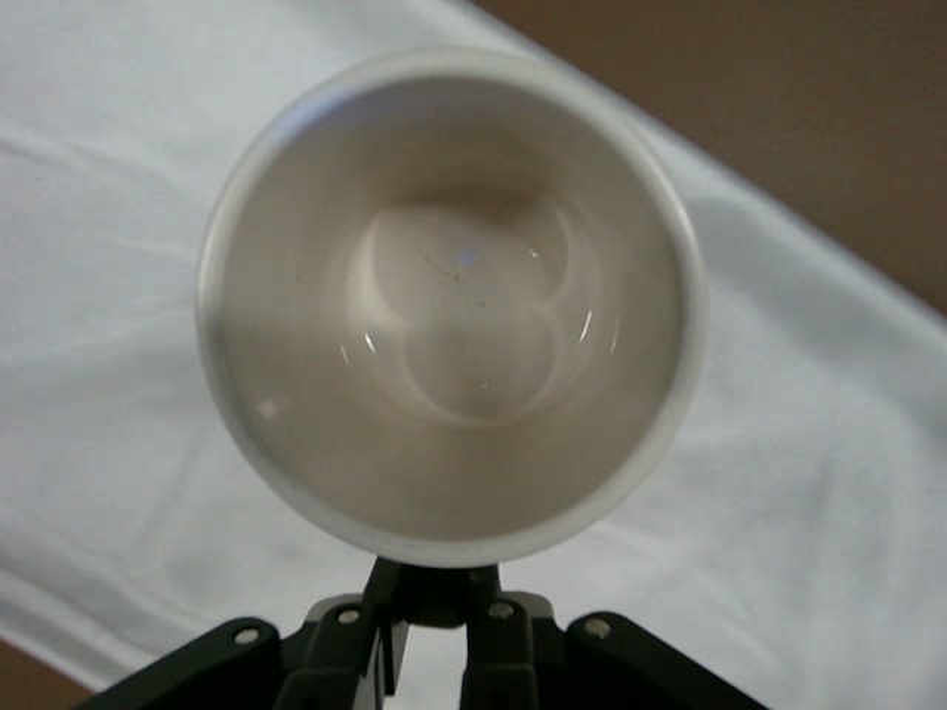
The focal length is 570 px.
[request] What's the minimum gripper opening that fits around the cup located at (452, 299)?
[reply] 10.3 cm
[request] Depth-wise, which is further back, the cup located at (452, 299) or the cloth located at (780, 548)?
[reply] the cloth
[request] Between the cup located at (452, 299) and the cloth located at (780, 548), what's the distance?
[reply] 22.2 cm
